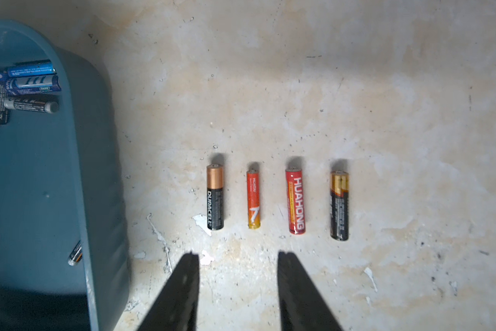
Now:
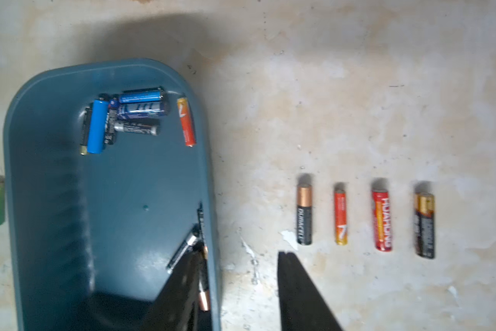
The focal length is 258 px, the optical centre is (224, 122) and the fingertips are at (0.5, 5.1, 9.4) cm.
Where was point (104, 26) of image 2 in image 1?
out of view
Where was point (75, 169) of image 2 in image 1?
out of view
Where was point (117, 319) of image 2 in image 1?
[17, 314]
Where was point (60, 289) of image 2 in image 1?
out of view
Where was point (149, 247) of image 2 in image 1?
[51, 237]
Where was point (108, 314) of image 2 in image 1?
[8, 310]
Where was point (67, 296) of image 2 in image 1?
out of view
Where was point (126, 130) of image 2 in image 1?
[17, 108]
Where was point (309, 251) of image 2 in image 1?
[223, 236]
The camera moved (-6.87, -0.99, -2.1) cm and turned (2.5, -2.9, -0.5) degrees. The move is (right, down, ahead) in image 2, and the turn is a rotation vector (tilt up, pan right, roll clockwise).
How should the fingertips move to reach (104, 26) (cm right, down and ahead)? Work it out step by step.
In image 1: out of view, so can't triangulate
Depth ≈ 26.2 cm
Right of the camera ≈ -12.2 cm
Down from the camera ≈ -9.1 cm
Offset = (right, down, depth) - fingertips = (-12.2, -9.1, 26.2) - (0.5, 5.1, 9.4) = (-12.7, -14.2, 16.8) cm
Between the fingers? no
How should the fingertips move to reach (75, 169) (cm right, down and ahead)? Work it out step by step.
In image 1: out of view, so can't triangulate
Depth ≈ 25.9 cm
Right of the camera ≈ -15.0 cm
Down from the camera ≈ 4.4 cm
Offset = (right, down, depth) - fingertips = (-15.0, 4.4, 25.9) - (0.5, 5.1, 9.4) = (-15.5, -0.7, 16.5) cm
Between the fingers? no
